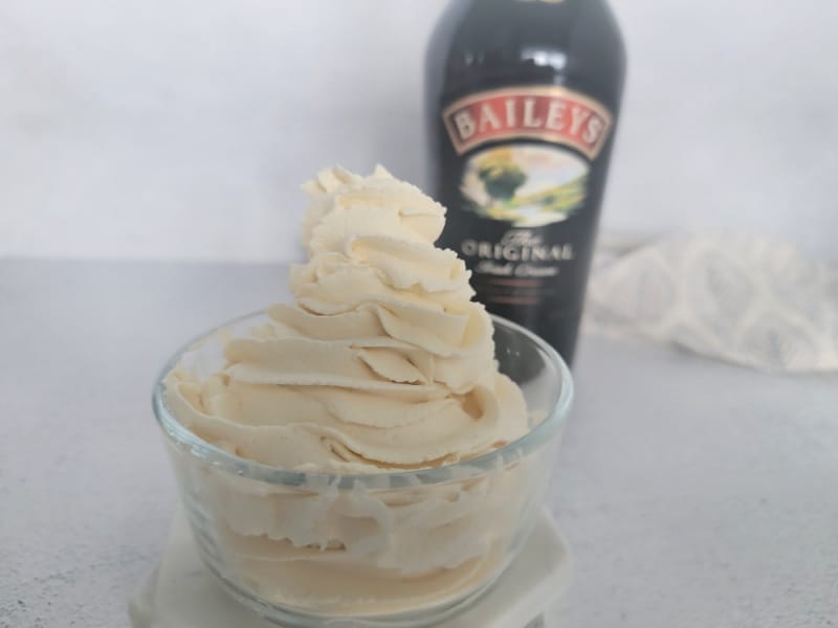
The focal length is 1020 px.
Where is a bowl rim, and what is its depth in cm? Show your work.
Position in the image: (369, 479)
Opposite edges: (164, 432), (564, 423)
Size in the image = √((564 − 164)² + (432 − 423)²) = 400 px
True size ≈ 9.3 cm
Depth = focal length × true size ÷ size in the image = 1020 × 9.3 ÷ 400 = 23.7 cm
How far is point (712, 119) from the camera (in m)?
0.50
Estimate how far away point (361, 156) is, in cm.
50.8
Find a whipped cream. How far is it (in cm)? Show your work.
Position in the image: (360, 419)
Opposite edges: (348, 613), (379, 167)
Size in the image = √((379 − 348)² + (613 − 167)²) = 447 px
True size ≈ 11.3 cm
Depth = focal length × true size ÷ size in the image = 1020 × 11.3 ÷ 447 = 25.8 cm
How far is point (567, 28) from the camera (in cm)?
36.8
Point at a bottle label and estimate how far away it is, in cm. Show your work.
Position in the image: (528, 117)
Opposite edges: (442, 115), (612, 119)
Size in the image = √((612 − 442)² + (119 − 115)²) = 170 px
True size ≈ 6.2 cm
Depth = focal length × true size ÷ size in the image = 1020 × 6.2 ÷ 170 = 37.2 cm
